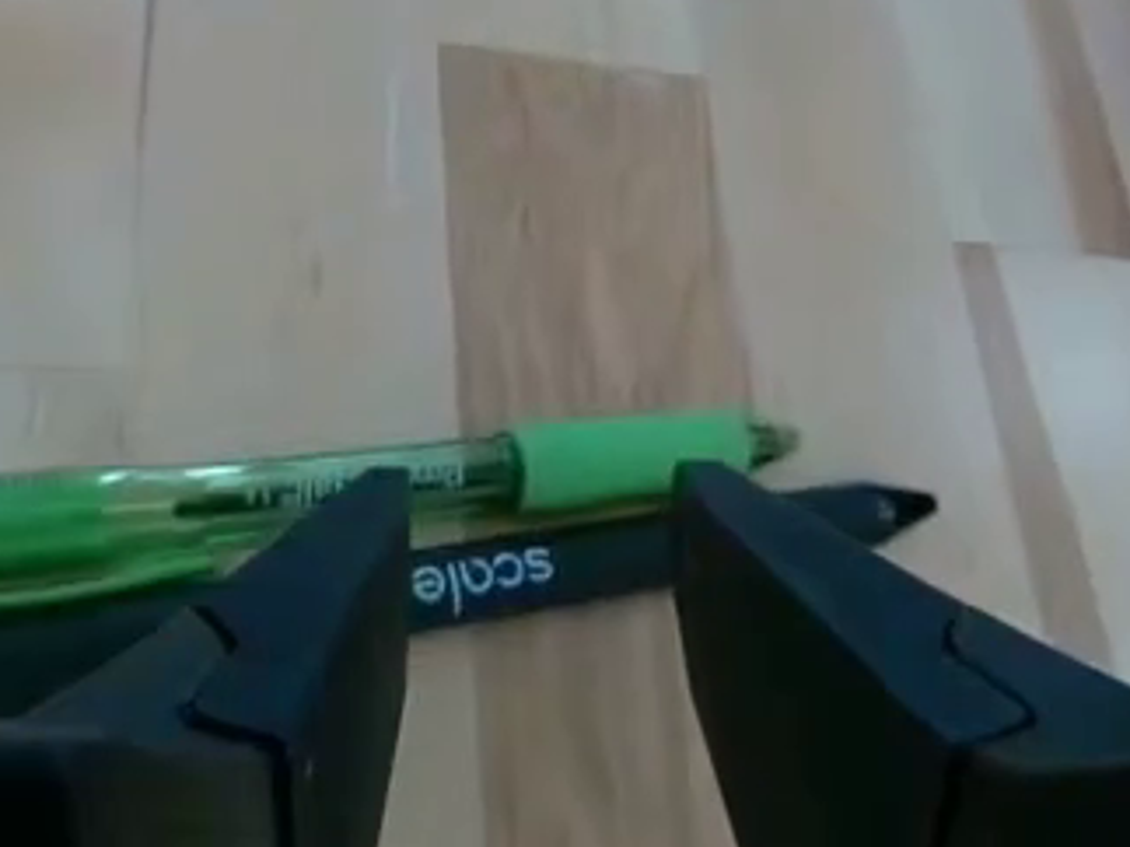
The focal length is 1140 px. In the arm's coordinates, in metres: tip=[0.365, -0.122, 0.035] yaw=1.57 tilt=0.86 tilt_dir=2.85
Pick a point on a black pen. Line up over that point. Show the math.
Black pen: pixel (470, 582)
Going straight down, the gripper lands at: (443, 598)
Offset right in the image ≈ 0.003 m
Offset up in the image ≈ 0.003 m
Image right, in the arm's axes = (cos(yaw), sin(yaw)) = (cos(1.57), sin(1.57)) = (0.001, 1.000)
Image up, in the arm's axes = (-sin(yaw), cos(yaw)) = (-1.000, 0.001)
Move = offset right · image right + offset up · image up = 0.003 · (0.001, 1.000) + 0.003 · (-1.000, 0.001) = (-0.003, 0.003) m
New position = tip + move = (0.365, -0.122) + (-0.003, 0.003) = (0.362, -0.119) m
Length of the move = √((-0.003)² + 0.003²) = 0.004 m
Lined up before the move (within 0.02 m)? 0.004 < 0.02, so yes
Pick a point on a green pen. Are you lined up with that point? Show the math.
Green pen: pixel (194, 505)
Going straight down, the gripper lands at: (443, 598)
Offset right in the image ≈ -0.031 m
Offset up in the image ≈ 0.010 m
Image right, in the arm's axes = (cos(yaw), sin(yaw)) = (cos(1.57), sin(1.57)) = (0.001, 1.000)
Image up, in the arm's axes = (-sin(yaw), cos(yaw)) = (-1.000, 0.001)
Move = offset right · image right + offset up · image up = -0.031 · (0.001, 1.000) + 0.010 · (-1.000, 0.001) = (-0.010, -0.031) m
New position = tip + move = (0.365, -0.122) + (-0.010, -0.031) = (0.355, -0.153) m
Length of the move = √((-0.010)² + (-0.031)²) = 0.033 m
Lined up (within 0.02 m)? 0.033 ≥ 0.02, so no
